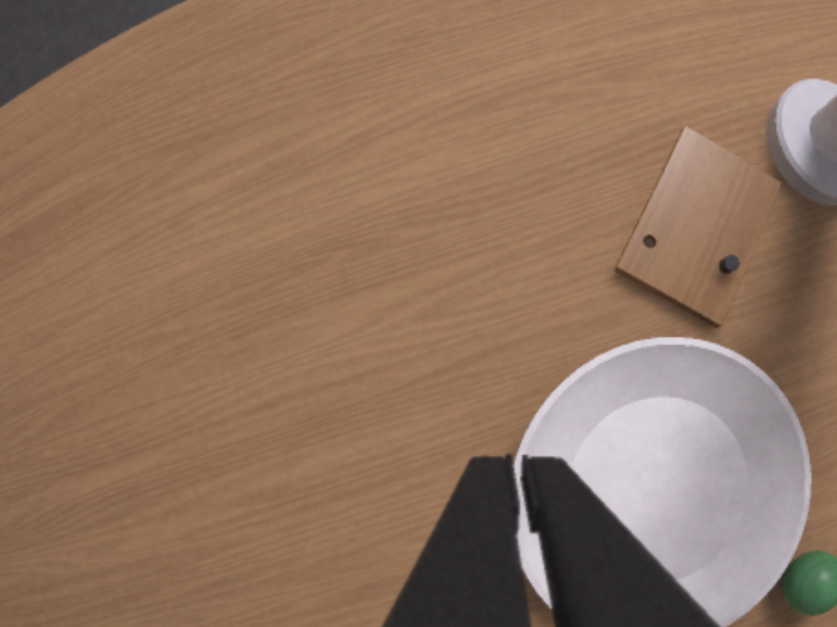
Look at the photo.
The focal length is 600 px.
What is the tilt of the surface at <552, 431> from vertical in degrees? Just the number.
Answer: 53
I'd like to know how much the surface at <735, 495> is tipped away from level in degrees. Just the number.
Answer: 0
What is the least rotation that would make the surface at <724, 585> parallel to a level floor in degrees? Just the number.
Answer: 35
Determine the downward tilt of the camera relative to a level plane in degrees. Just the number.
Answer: 80
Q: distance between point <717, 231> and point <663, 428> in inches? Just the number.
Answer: 5
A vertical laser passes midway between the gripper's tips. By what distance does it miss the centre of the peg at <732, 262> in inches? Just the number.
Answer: 7
